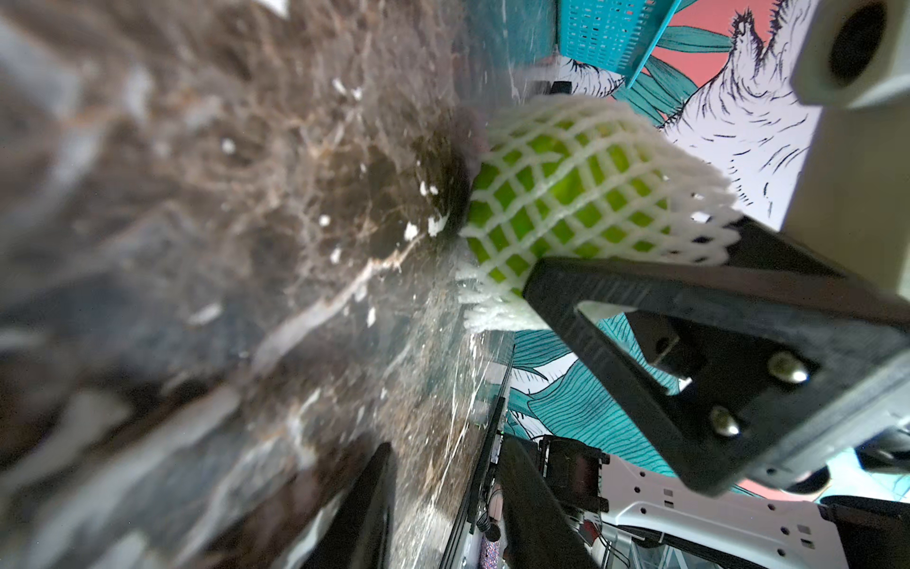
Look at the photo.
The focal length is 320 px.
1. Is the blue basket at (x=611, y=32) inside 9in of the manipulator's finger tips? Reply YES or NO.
NO.
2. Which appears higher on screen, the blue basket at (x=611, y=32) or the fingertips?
The blue basket at (x=611, y=32).
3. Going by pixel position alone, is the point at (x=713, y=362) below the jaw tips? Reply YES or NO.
NO.
